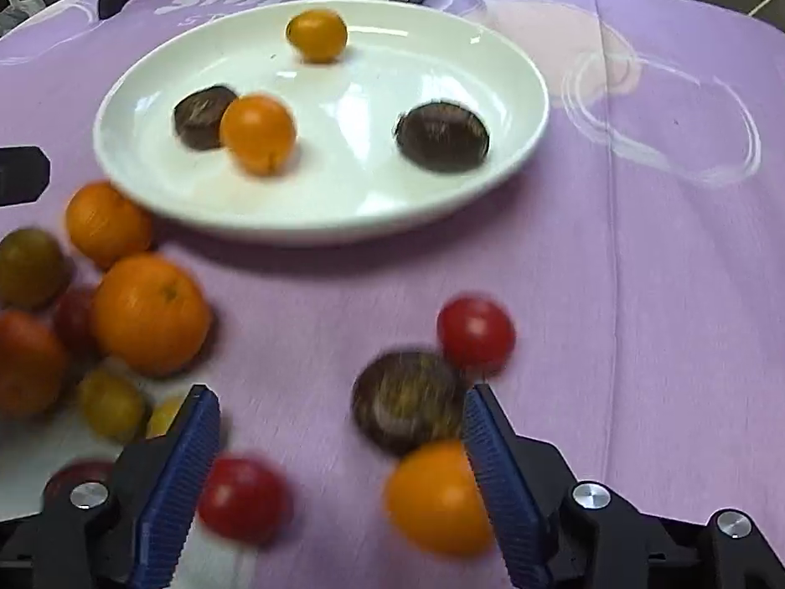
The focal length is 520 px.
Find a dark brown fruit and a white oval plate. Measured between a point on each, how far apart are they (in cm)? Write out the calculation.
Dark brown fruit: at (440, 137), depth ~ 23.8 cm
White oval plate: at (347, 187), depth ~ 25.0 cm
Gap in the image plane ~ 5.0 cm
Depth gap = 25.0 - 23.8 = 1.2 cm
Straight-line distance = sqrt(gap in the image plane**2 + depth gap**2) = sqrt(5.0**2 + 1.2**2) = 5.1 cm
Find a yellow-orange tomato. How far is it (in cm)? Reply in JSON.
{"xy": [435, 504], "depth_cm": 13.0}
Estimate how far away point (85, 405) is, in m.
0.164
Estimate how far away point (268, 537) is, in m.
0.150
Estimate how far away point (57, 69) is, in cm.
39.2
